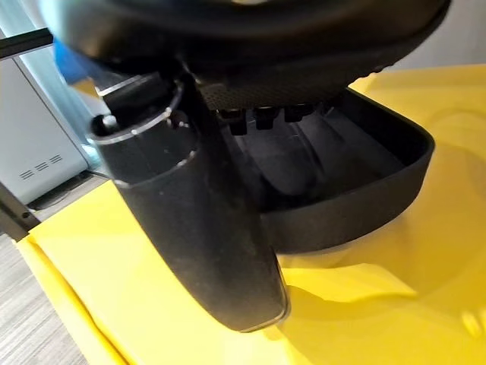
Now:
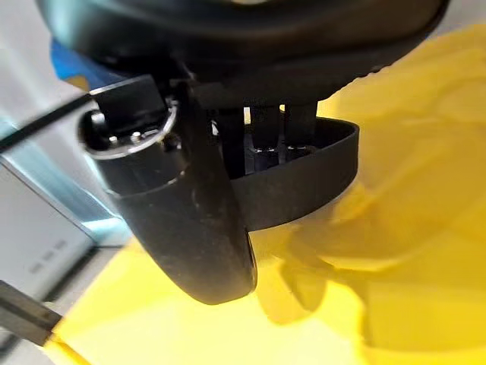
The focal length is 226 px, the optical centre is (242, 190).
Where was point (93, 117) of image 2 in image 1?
on the gripper
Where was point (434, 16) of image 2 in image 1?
on the gripper
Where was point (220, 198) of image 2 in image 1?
on the gripper
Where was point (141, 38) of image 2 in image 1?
on the gripper
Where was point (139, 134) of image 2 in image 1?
moved
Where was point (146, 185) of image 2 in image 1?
on the gripper
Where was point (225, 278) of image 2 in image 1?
on the gripper
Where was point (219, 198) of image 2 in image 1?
on the gripper
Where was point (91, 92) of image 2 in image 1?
on the gripper
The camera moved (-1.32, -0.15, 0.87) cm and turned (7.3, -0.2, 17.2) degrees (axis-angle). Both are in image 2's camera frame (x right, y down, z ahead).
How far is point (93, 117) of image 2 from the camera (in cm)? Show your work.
In image 1: it moves with the camera, so can't triangulate
Estimated depth ≈ 5.4 cm
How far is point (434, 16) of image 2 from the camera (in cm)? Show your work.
In image 1: it moves with the camera, so can't triangulate
Estimated depth ≈ 4.5 cm
